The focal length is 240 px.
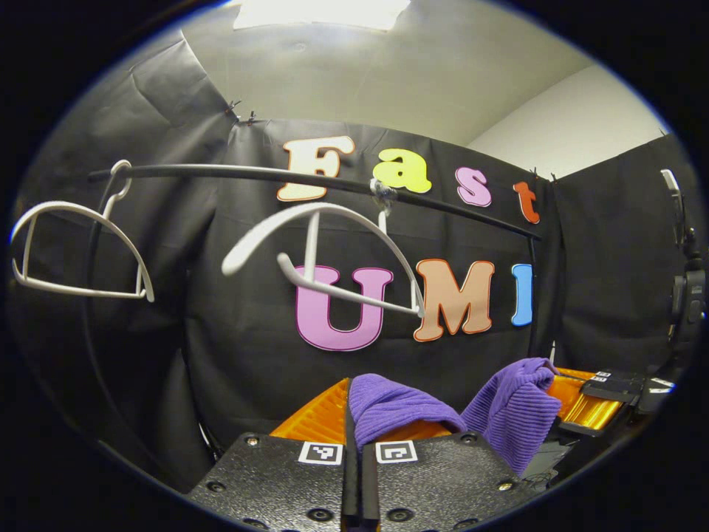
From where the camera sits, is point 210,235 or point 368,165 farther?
point 368,165

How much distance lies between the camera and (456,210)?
35.5 centimetres

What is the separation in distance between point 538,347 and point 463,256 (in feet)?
1.673

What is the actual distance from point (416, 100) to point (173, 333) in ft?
7.444

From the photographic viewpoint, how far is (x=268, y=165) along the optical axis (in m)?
0.723

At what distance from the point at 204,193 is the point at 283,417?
2.610ft

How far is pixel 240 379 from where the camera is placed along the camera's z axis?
53.3 cm

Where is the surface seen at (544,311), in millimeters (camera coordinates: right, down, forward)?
(720, 192, 664)

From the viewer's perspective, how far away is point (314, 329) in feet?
2.016

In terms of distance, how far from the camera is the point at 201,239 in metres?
0.584

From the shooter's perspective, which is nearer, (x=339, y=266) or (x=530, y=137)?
(x=339, y=266)

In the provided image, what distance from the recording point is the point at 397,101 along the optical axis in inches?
58.95

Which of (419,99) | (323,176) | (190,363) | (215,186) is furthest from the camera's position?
(419,99)

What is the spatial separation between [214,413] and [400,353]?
61.9cm

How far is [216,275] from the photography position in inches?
23.11

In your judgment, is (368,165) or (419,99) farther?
(419,99)

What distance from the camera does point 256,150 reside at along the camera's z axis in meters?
0.737

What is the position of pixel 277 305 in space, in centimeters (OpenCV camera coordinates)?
(-21.1, 12.2, 61.2)

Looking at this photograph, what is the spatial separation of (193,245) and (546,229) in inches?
55.85

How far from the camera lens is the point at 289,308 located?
616mm

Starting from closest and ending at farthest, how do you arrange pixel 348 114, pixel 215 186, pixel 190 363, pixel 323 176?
1. pixel 323 176
2. pixel 190 363
3. pixel 215 186
4. pixel 348 114

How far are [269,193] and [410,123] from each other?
180.9 centimetres

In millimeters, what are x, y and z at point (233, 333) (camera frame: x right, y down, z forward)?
(-332, 209, 562)
